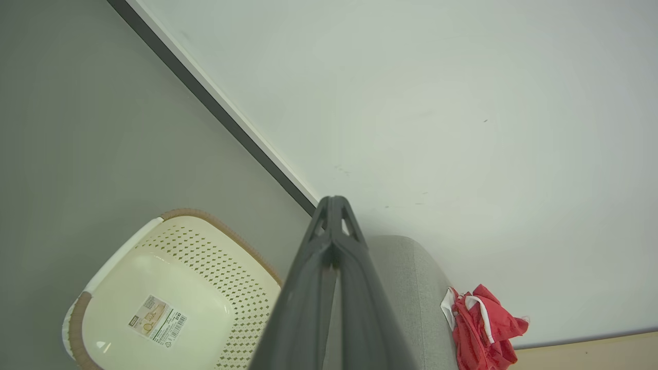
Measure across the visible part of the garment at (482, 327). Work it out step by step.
Real span ≈ 17.4 cm
Endpoints: (450, 327), (527, 327)
Span in the image = 527 - 450 = 77 px
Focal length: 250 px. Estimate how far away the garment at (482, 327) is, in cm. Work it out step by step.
Depth = focal length · real span / span in the image = 250 · 17.4 / 77 = 56.5 cm
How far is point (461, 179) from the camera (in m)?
0.687
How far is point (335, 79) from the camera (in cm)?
56.5
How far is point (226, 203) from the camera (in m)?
0.612
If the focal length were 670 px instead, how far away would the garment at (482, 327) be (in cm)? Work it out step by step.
Depth = focal length · real span / span in the image = 670 · 17.4 / 77 = 151.4 cm
